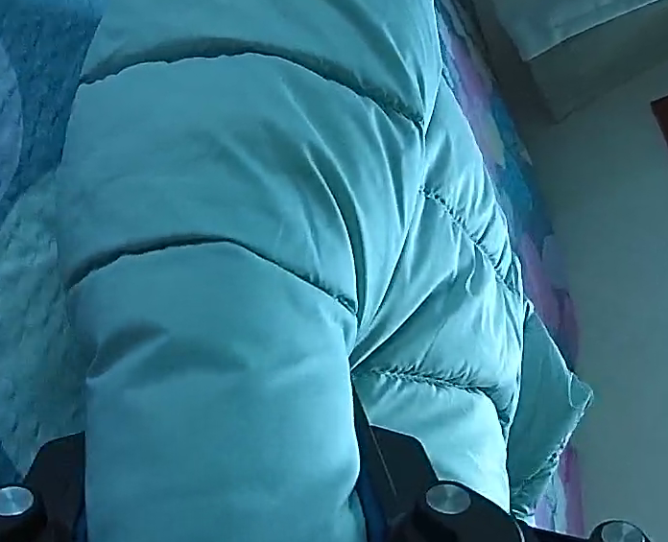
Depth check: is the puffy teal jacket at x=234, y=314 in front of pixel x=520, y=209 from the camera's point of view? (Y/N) Y
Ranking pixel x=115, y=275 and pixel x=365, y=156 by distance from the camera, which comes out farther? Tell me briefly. Pixel x=365, y=156 is the more distant one.
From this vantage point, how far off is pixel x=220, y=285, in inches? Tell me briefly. It's roughly 3.7 inches from the lens.
